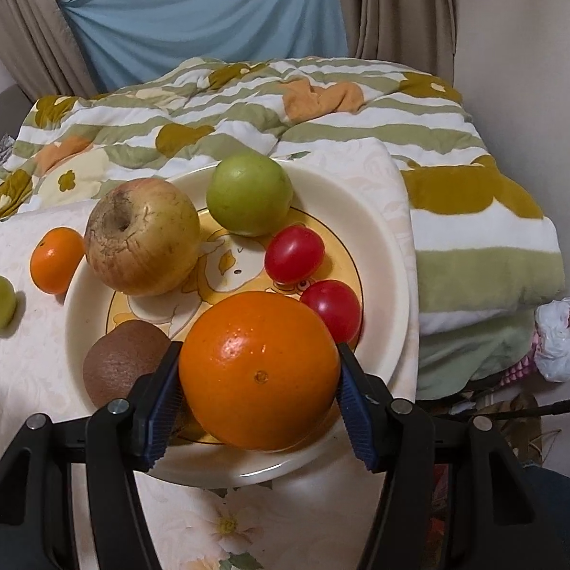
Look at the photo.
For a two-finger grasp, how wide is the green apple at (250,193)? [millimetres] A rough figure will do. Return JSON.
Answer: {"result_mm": 48}
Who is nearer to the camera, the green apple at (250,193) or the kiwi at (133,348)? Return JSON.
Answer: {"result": "kiwi"}
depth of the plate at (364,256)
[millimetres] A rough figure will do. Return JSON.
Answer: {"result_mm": 157}
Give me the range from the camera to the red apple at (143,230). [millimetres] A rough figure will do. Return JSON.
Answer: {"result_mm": 140}
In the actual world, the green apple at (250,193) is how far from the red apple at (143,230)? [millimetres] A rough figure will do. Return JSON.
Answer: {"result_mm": 61}
